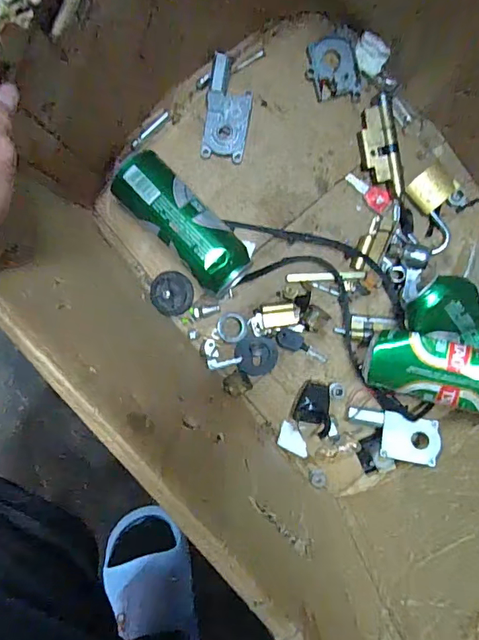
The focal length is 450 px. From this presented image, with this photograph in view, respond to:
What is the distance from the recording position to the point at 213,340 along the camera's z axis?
0.551 meters

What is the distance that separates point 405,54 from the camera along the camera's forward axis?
0.493 metres

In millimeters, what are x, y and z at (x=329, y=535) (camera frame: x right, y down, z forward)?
(79, 190, 400)

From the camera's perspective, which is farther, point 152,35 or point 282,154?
point 282,154

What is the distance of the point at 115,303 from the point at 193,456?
168 millimetres

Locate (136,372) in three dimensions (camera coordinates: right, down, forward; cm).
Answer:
(-7.3, 3.7, 32.4)

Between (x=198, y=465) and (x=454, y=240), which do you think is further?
(x=454, y=240)

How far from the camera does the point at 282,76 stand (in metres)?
0.514

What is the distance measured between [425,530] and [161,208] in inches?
15.55

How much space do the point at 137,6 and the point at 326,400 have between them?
42.4cm

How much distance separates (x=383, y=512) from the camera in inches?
18.81

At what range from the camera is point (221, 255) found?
0.451 m

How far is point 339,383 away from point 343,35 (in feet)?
1.308

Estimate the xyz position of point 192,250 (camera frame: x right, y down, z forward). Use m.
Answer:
(-0.047, -0.069, 0.455)

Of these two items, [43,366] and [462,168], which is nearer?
[43,366]

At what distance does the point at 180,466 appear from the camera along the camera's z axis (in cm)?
26.0

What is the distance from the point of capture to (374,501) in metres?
0.509

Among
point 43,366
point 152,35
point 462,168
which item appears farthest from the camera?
point 462,168

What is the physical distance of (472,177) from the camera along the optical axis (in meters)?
0.535

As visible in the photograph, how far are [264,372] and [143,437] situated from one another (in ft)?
1.037

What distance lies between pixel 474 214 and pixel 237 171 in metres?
0.281

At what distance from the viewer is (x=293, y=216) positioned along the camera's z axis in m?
0.528

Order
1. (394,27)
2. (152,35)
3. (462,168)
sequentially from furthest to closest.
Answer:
1. (462,168)
2. (394,27)
3. (152,35)
